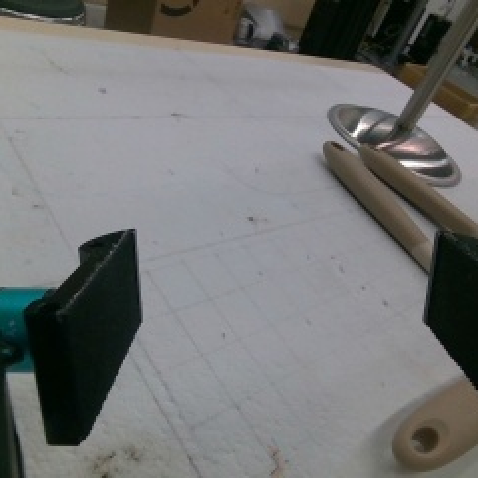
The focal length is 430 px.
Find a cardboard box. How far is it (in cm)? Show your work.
Location: (200, 20)
Opposite edges: (106, 21), (238, 21)
Size in the image = 238 - 106 = 132 px
Real size: about 57.6 cm
Distance = focal length * real size / size in the image = 430 * 57.6 / 132 = 187.6 cm
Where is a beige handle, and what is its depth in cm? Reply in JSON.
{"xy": [453, 423], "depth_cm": 16.6}
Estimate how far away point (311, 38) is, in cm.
251.9
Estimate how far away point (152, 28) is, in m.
1.72
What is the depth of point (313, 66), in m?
0.62
